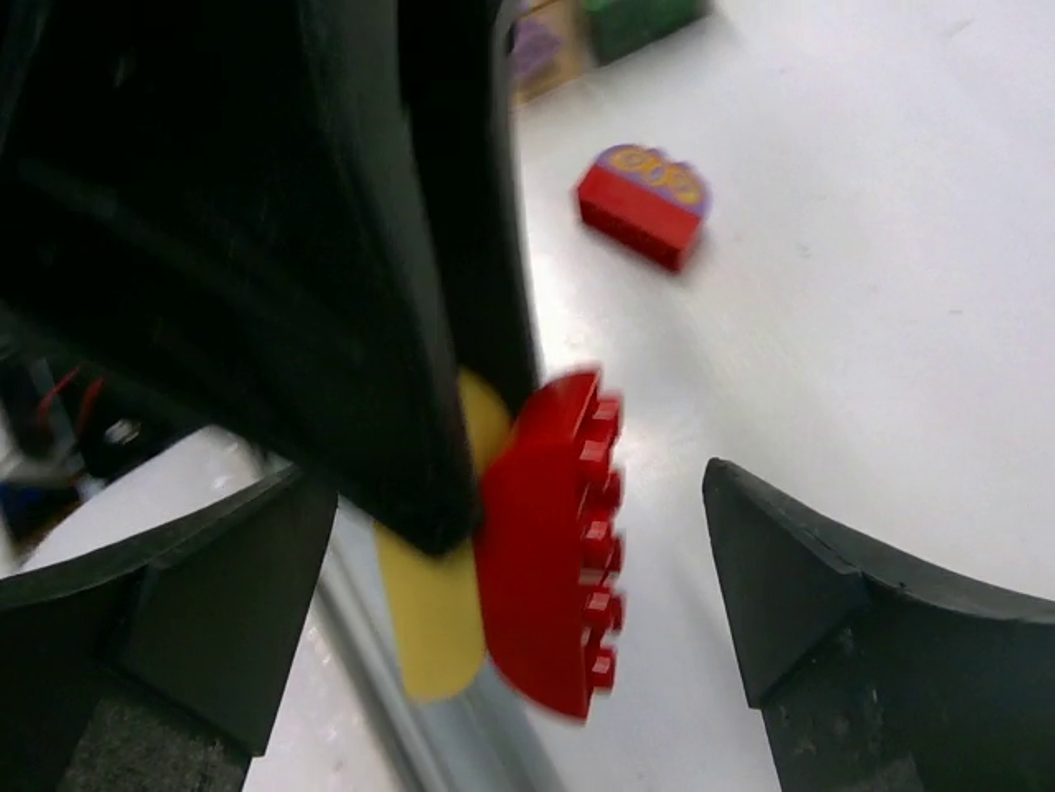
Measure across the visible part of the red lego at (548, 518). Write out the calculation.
Actual size ≈ 6.2 cm
Opposite edges: (548, 385), (548, 707)
Apparent size = 707 - 385 = 322 px
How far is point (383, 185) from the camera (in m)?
0.08
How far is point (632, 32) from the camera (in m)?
0.35
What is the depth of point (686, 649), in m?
0.30
